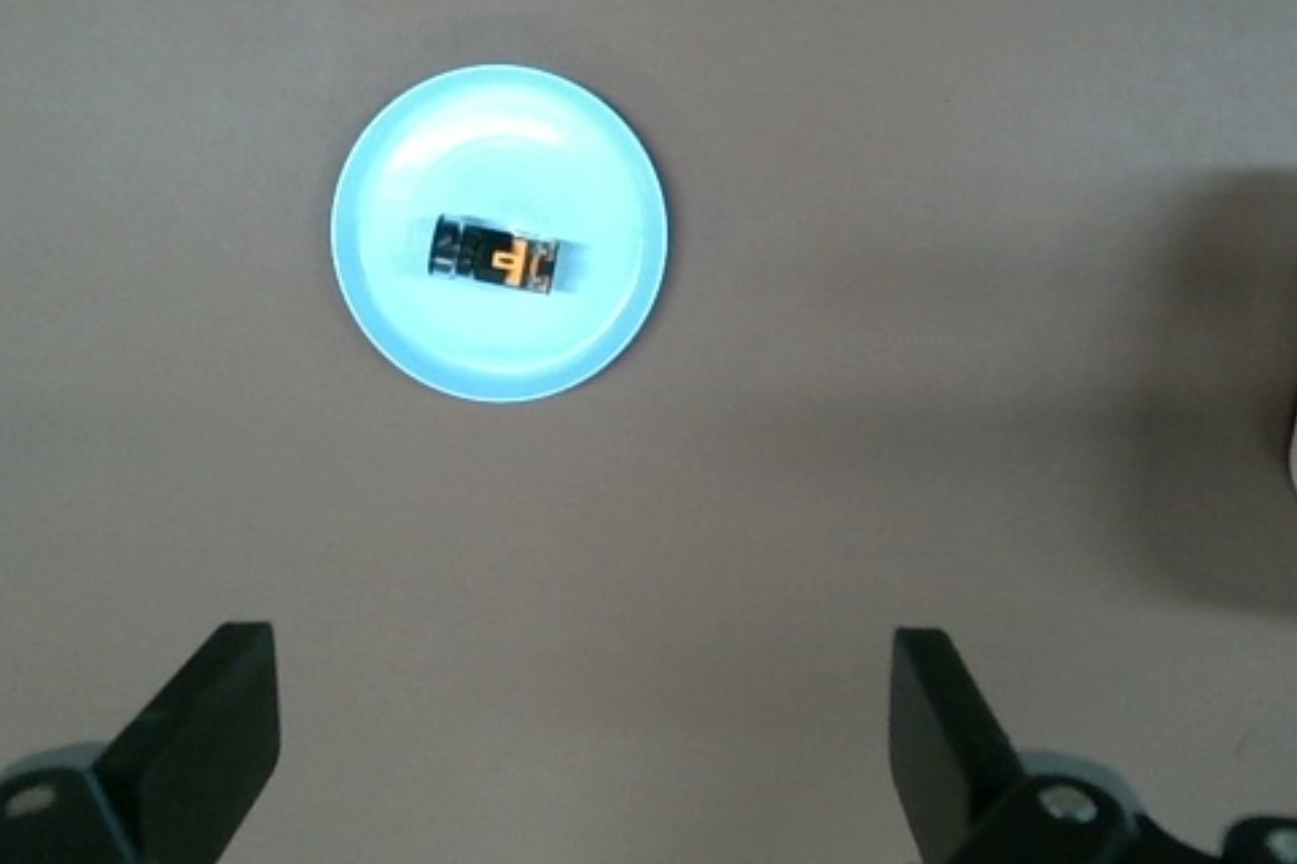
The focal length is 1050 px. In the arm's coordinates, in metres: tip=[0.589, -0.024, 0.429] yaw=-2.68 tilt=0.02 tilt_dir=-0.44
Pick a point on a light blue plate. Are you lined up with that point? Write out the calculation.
Light blue plate: pixel (512, 146)
Going straight down, the gripper lands at: (643, 346)
Gap right in the image ≈ -0.070 m
Gap up in the image ≈ 0.114 m
Image right, in the arm's axes = (cos(yaw), sin(yaw)) = (cos(-2.68), sin(-2.68)) = (-0.895, -0.445)
Image up, in the arm's axes = (-sin(yaw), cos(yaw)) = (0.445, -0.895)
Move = gap right × image right + gap up × image up = -0.070 × (-0.895, -0.445) + 0.114 × (0.445, -0.895) = (0.113, -0.071) m
New position = tip + move = (0.589, -0.024) + (0.113, -0.071) = (0.702, -0.095) m
Length of the move = √(0.113² + (-0.071)²) = 0.133 m
Lined up (within 0.02 m)? 0.133 ≥ 0.02, so no
